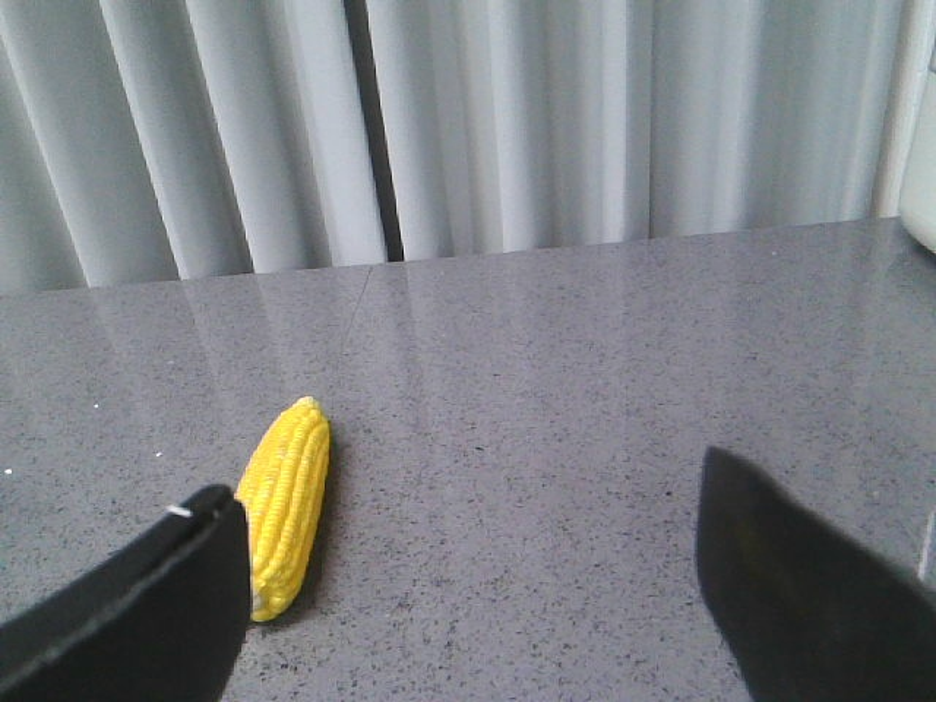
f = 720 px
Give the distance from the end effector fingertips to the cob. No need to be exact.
Something like 304 mm.
